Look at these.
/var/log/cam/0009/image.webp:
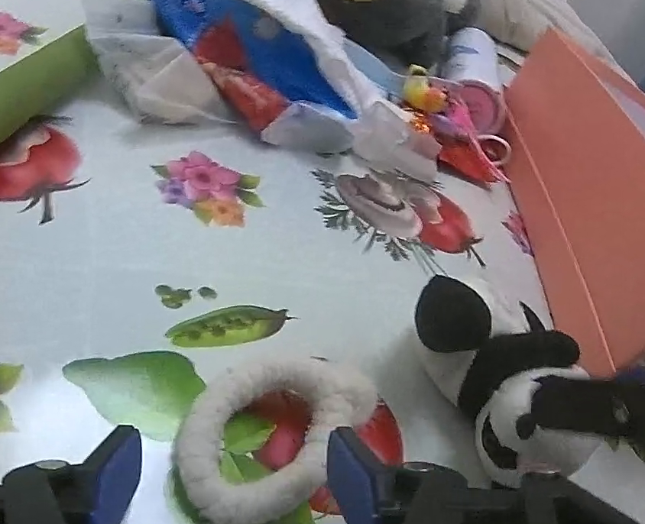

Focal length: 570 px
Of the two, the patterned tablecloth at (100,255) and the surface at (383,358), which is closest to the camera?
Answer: The patterned tablecloth at (100,255)
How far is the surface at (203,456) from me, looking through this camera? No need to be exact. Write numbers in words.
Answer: Seventeen centimetres
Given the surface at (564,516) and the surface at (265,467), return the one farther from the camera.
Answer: The surface at (265,467)
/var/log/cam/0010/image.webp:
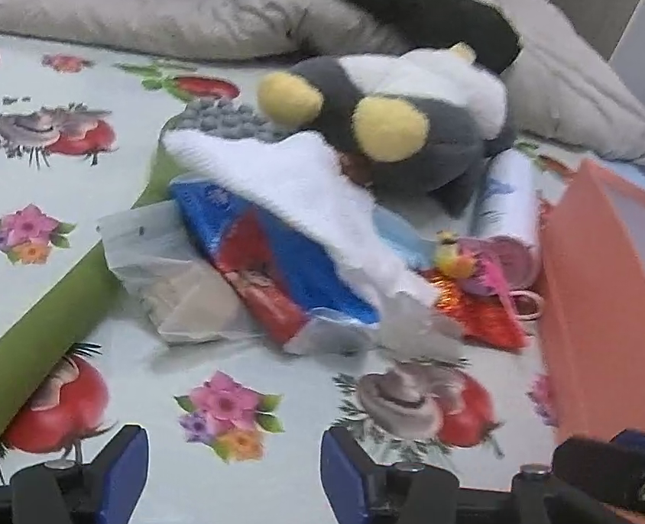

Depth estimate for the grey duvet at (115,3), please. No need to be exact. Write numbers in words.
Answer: Fifty-nine centimetres
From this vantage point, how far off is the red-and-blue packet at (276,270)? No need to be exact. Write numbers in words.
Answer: Thirty-eight centimetres
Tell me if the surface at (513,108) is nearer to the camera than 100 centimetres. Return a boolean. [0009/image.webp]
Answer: True
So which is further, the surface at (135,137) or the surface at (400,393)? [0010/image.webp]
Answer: The surface at (135,137)
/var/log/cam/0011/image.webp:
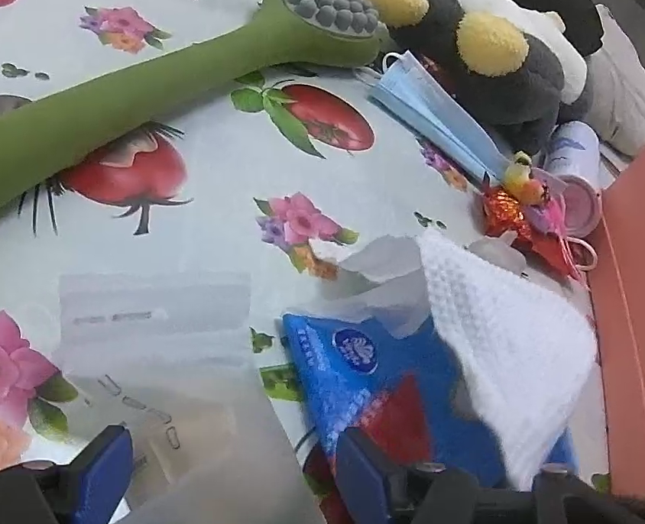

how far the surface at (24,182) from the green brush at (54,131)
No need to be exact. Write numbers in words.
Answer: Three centimetres
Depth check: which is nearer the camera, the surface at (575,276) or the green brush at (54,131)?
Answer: The green brush at (54,131)
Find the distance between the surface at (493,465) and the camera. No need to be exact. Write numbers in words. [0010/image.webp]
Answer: Thirty-four centimetres
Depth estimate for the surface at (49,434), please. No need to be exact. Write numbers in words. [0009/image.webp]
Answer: Sixteen centimetres
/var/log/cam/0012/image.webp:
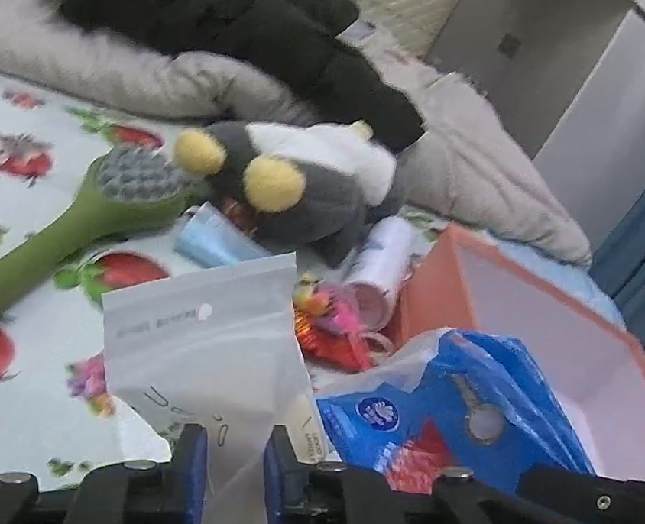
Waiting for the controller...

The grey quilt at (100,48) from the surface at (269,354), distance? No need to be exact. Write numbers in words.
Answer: Sixty-nine centimetres
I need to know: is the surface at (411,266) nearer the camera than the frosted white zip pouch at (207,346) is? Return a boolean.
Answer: False
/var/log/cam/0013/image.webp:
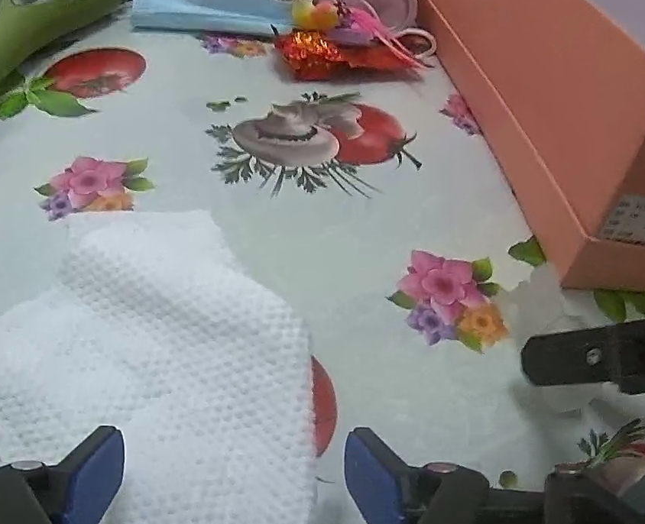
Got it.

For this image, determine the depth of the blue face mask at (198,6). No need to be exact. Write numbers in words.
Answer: Thirty-nine centimetres
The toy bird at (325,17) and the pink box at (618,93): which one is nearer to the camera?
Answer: The pink box
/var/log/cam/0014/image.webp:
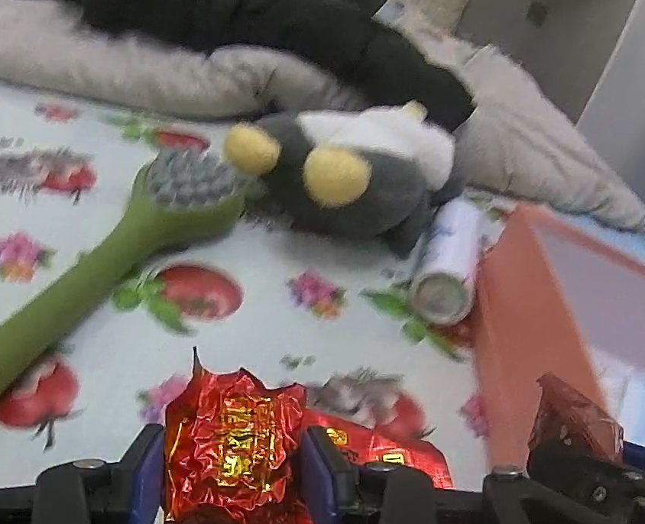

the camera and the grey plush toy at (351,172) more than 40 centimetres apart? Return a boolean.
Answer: True
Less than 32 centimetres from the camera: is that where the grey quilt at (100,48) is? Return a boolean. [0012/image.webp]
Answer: False
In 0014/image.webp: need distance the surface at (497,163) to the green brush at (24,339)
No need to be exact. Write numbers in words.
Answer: Seventy-six centimetres
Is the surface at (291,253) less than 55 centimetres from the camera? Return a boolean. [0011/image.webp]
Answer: True
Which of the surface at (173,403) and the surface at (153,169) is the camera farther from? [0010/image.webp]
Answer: The surface at (153,169)
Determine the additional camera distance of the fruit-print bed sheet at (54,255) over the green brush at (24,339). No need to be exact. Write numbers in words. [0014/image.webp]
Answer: Ten centimetres
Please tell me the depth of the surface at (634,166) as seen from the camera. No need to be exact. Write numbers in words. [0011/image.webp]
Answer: Forty-eight centimetres
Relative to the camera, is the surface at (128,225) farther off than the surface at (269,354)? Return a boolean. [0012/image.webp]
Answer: True
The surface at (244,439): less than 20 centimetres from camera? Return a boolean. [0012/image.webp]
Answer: True
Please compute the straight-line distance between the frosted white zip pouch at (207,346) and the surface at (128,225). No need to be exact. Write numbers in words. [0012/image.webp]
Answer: Thirty-seven centimetres
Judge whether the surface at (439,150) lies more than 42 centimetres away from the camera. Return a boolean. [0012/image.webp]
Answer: True
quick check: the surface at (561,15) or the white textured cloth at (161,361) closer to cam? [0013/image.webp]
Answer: The white textured cloth at (161,361)
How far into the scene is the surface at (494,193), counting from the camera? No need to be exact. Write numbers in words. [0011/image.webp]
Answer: Forty-one centimetres
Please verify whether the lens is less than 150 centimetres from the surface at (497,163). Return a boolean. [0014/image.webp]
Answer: True
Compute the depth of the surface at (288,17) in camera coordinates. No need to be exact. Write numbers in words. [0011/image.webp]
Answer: Thirty-eight centimetres
